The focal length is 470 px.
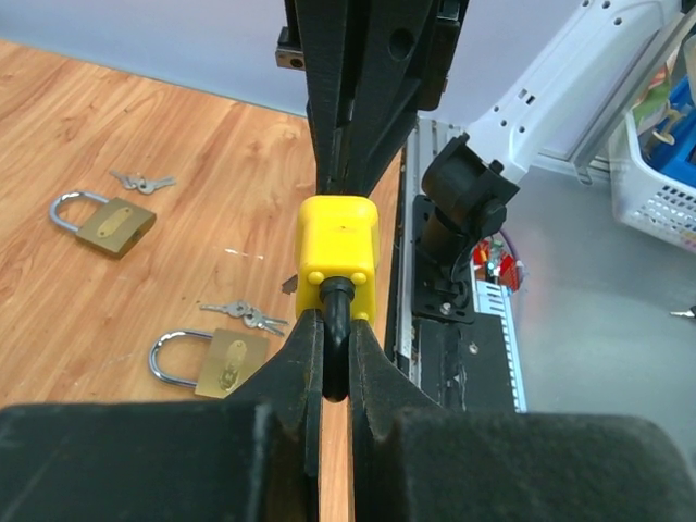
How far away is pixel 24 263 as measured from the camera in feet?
1.451

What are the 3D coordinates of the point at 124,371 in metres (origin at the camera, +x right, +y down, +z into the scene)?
(-0.192, 0.095, 0.397)

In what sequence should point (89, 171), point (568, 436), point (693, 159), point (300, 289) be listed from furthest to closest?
point (693, 159)
point (89, 171)
point (300, 289)
point (568, 436)

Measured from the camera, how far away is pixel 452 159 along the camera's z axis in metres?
0.472

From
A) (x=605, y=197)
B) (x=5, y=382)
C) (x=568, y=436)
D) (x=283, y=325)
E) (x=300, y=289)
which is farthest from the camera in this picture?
(x=605, y=197)

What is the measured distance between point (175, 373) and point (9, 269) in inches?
7.70

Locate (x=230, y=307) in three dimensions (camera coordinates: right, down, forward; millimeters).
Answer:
(-117, 45, 460)

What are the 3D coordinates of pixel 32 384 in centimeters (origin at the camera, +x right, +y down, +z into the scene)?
(-25.7, 10.0, 37.2)

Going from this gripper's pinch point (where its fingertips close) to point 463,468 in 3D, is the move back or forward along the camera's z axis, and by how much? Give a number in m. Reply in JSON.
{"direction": "back", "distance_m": 0.117}

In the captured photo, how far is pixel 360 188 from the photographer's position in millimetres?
177

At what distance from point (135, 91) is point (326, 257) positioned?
64.6 cm

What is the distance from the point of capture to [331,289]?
136mm

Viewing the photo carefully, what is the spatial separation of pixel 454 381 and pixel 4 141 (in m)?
0.577

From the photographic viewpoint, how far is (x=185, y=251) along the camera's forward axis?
49.6 cm

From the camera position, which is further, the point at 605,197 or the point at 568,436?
the point at 605,197

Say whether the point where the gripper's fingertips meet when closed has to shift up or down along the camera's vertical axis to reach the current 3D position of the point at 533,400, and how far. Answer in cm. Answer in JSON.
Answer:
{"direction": "down", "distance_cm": 11.9}

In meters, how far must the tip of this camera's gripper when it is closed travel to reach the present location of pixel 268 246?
0.389

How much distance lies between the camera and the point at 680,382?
528 mm

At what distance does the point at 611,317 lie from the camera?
574 millimetres

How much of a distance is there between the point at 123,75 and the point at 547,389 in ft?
2.295

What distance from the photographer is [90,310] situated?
0.426 m

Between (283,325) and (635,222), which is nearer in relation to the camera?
(283,325)

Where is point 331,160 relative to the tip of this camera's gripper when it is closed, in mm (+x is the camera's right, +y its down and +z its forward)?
(-3, -57, 23)

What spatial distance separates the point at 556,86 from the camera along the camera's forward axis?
1.367 feet

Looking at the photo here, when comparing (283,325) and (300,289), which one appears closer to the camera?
(300,289)

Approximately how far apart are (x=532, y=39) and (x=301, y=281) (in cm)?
68.3

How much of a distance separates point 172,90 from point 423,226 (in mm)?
417
